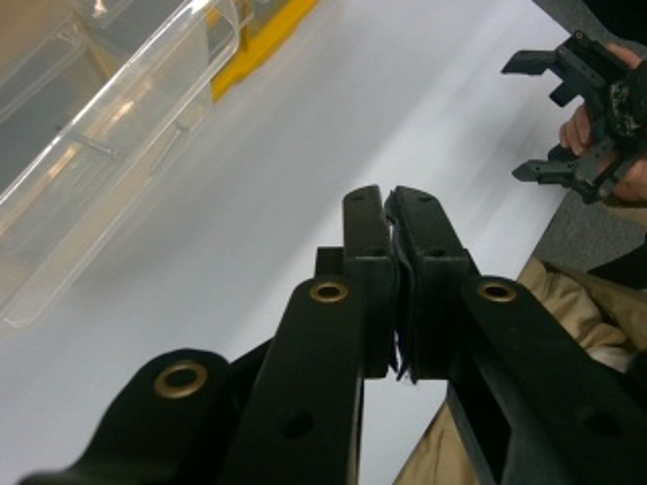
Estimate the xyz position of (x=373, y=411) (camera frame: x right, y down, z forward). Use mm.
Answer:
(45, 152, 392)

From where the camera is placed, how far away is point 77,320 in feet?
1.201

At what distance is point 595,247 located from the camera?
117.0cm

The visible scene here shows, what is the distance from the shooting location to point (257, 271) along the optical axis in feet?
1.297

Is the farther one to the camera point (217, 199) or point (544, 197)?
point (544, 197)

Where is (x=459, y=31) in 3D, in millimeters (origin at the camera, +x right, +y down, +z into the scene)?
(149, -231, 465)

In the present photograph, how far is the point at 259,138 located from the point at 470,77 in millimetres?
236

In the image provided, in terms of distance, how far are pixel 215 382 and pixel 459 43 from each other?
0.493 meters

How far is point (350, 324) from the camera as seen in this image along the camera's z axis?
0.070 metres

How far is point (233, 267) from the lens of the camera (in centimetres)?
39.2

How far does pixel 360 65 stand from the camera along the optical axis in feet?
1.450

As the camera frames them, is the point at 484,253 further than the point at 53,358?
Yes

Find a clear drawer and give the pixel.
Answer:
(81, 132)

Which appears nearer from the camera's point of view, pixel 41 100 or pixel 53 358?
pixel 41 100

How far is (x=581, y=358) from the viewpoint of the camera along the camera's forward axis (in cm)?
5.9

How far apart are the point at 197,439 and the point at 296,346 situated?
0.059 feet

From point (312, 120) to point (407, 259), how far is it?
0.354 metres

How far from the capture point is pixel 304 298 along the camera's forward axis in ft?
0.253
